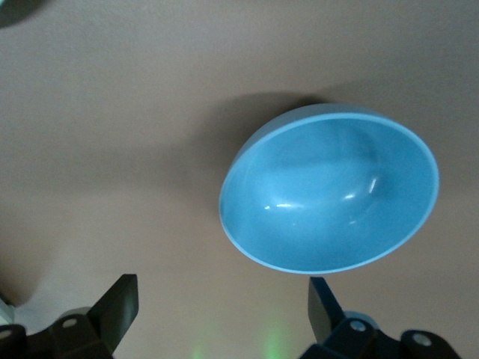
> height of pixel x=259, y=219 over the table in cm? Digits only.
3.0
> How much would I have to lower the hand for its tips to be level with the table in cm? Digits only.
10.2
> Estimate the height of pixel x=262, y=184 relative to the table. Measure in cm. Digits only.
1.7
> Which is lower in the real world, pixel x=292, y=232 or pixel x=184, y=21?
pixel x=184, y=21
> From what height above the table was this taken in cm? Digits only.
19.3
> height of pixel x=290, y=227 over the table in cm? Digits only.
2.6
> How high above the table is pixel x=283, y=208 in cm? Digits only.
1.7
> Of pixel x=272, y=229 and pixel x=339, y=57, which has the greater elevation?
pixel x=272, y=229
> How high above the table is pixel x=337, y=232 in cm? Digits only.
3.1
